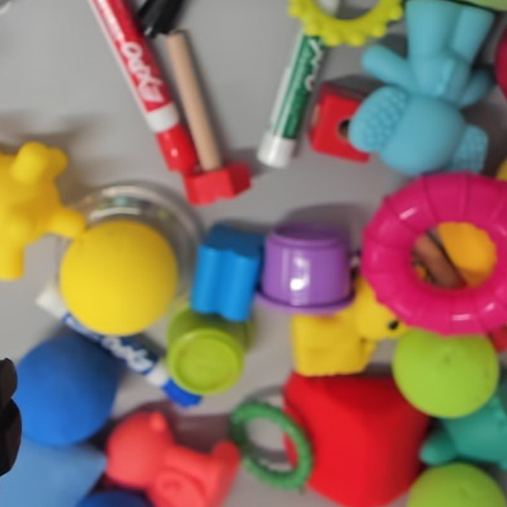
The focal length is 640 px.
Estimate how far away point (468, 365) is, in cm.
36.4
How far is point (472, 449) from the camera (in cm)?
39.6
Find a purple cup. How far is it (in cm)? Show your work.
Pixel: (306, 266)
Edges: (263, 266), (348, 266)
Size in pixels = 348 - 263 = 85 px
Physical size ~ 4.7 cm
Depth = focal length * physical size / size in pixels = 640 * 4.7 / 85 = 35.4 cm
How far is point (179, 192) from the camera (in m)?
0.377
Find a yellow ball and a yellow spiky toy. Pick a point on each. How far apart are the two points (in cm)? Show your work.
Yellow ball: at (120, 276), depth ~ 33.7 cm
Yellow spiky toy: at (3, 202), depth ~ 32.3 cm
Offset in the image plane ~ 6.7 cm
Depth offset = 33.7 - 32.3 = 1.4 cm
Straight-line distance = sqrt(offset in the image plane**2 + depth offset**2) = sqrt(6.7**2 + 1.4**2) = 6.8 cm
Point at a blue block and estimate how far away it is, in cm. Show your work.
Pixel: (228, 272)
Edges: (216, 313), (237, 228)
Size in pixels = sqrt((237 - 216)**2 + (313 - 228)**2) = 88 px
Physical size ~ 5.1 cm
Depth = focal length * physical size / size in pixels = 640 * 5.1 / 88 = 37.1 cm
